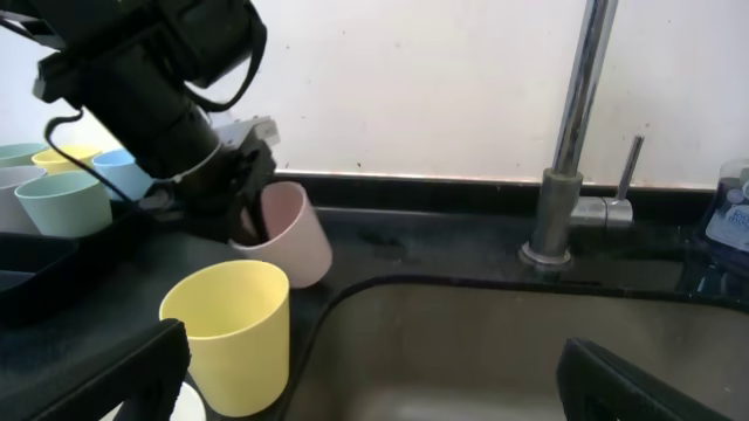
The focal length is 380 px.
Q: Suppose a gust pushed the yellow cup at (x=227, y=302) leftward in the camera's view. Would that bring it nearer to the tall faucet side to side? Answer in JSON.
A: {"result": "no"}
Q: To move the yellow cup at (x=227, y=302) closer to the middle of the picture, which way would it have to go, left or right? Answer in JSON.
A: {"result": "right"}
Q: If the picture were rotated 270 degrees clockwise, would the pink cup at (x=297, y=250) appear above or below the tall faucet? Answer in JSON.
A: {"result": "below"}
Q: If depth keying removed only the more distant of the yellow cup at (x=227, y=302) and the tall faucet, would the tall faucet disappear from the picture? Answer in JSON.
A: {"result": "yes"}
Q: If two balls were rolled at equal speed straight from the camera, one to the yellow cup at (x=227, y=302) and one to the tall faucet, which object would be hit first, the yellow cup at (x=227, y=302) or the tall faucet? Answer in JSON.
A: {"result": "the yellow cup"}
